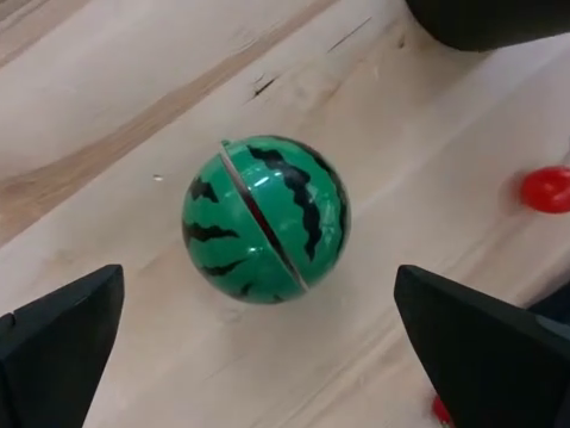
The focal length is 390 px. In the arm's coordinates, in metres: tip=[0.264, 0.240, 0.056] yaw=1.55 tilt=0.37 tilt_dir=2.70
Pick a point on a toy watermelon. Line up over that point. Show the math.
Toy watermelon: at (264, 219)
Spot straight below the gripper: (258, 277)
Error right in the picture ≈ 0.001 m
Error up in the picture ≈ 0.018 m
Picture right, in the arm's axes = (cos(yaw), sin(yaw)) = (cos(1.55), sin(1.55)) = (0.021, 1.000)
Picture up, in the arm's axes = (-sin(yaw), cos(yaw)) = (-1.000, 0.021)
Move = error right × picture right + error up × picture up = 0.001 × (0.021, 1.000) + 0.018 × (-1.000, 0.021) = (-0.018, 0.001) m
Target = tip + move = (0.264, 0.240) + (-0.018, 0.001) = (0.246, 0.241) m
Length of the move = √((-0.018)² + 0.001²) = 0.018 m
Already lined up (within 0.02 m)? 0.018 < 0.02, so yes
